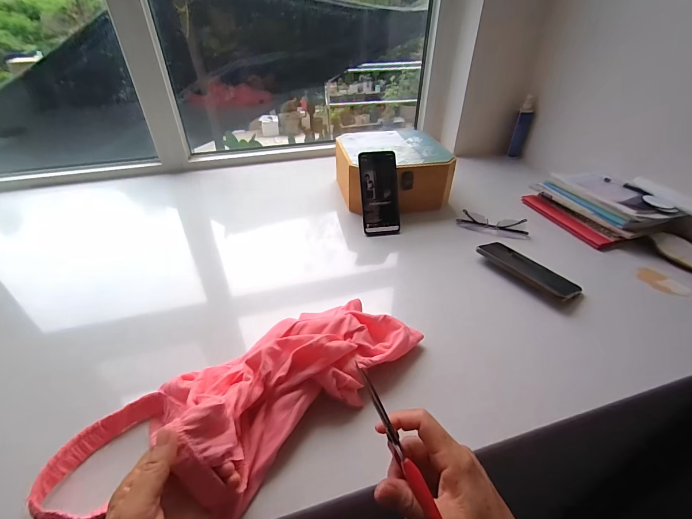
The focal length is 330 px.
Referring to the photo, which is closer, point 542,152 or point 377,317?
point 377,317

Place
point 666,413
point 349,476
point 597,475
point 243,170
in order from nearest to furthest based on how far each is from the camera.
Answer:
point 349,476, point 666,413, point 597,475, point 243,170

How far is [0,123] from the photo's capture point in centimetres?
109.8

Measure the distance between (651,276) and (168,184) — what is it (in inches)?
48.68

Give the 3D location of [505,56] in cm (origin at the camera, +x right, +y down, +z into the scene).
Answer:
(48.6, -62.0, 101.7)

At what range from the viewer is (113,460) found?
358 millimetres

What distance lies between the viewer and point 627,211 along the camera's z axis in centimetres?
63.2

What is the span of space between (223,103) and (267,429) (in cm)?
134.2

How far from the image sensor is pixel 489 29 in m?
1.025

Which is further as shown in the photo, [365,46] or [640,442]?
[365,46]

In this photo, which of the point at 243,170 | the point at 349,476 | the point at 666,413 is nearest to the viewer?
the point at 349,476

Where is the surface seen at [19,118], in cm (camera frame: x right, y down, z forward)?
(-108.8, -47.1, 111.2)

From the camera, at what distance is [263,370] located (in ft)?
1.179

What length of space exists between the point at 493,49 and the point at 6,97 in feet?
5.206

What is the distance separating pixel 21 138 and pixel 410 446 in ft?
5.007

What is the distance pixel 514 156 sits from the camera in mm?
1067

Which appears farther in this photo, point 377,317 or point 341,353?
point 377,317

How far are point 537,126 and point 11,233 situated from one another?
1.671 meters

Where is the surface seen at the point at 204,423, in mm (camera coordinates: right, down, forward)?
(-120, 138, 281)

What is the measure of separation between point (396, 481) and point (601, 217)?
0.681 metres

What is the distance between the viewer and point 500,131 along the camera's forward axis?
42.82 inches

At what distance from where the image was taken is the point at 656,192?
2.273 ft

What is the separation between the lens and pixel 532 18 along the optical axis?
92.6cm
